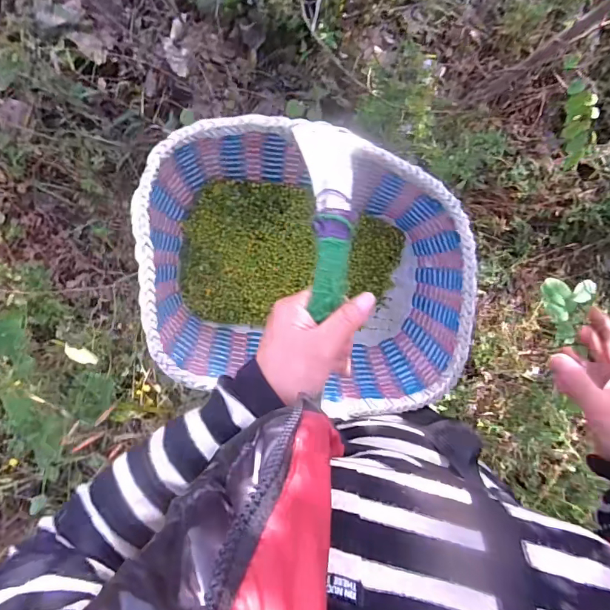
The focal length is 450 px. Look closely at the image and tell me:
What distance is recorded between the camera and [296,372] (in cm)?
30.2

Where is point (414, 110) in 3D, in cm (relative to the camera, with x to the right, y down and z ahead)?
(26.4, -47.0, 108.6)

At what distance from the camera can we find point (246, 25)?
1172 mm

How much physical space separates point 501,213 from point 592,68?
0.604 metres

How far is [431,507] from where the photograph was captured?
24.5 centimetres

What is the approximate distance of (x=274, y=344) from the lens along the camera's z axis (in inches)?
12.32

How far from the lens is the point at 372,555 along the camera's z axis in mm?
211

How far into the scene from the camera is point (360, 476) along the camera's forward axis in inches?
9.93

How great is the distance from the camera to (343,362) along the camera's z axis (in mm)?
343

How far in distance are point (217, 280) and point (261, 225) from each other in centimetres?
8.5

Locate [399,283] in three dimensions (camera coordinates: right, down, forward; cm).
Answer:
(12.4, -2.8, 59.4)

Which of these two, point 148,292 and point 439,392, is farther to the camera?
point 439,392

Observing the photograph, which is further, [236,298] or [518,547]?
[236,298]

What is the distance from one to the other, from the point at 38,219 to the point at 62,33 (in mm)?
412

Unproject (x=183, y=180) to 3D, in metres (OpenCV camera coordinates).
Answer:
(-0.131, -0.134, 0.484)

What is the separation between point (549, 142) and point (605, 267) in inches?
25.18

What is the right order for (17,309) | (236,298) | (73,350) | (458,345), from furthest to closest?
(17,309) > (73,350) > (236,298) > (458,345)

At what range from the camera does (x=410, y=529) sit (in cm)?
22.7

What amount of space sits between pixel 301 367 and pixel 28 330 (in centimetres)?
84.4

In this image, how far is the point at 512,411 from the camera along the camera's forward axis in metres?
1.181

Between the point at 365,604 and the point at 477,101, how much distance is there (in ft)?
3.889

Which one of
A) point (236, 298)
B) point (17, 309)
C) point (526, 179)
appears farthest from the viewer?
point (526, 179)

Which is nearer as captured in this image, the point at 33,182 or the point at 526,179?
the point at 33,182
